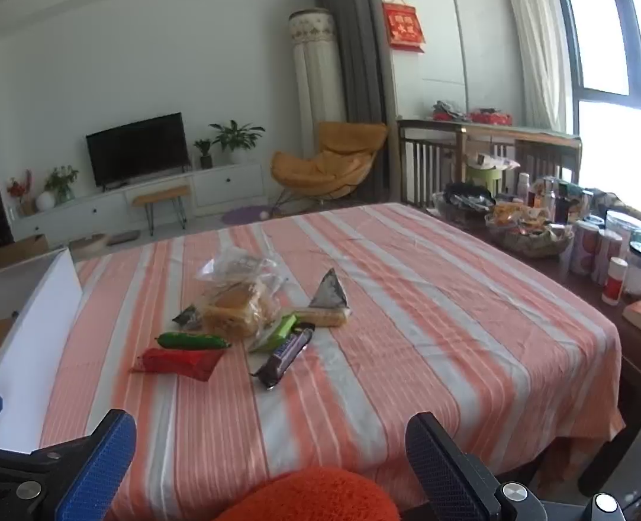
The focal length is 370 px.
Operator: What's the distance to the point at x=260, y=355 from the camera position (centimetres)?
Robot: Around 40.6 cm
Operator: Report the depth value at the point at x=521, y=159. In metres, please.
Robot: Around 2.968 m
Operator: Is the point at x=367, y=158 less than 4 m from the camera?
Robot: Yep
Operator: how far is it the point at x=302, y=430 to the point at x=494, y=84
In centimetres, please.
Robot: Around 343.1 cm
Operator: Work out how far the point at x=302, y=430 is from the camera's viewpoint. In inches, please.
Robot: Around 11.8 in
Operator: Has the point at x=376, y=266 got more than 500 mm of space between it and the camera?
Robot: Yep
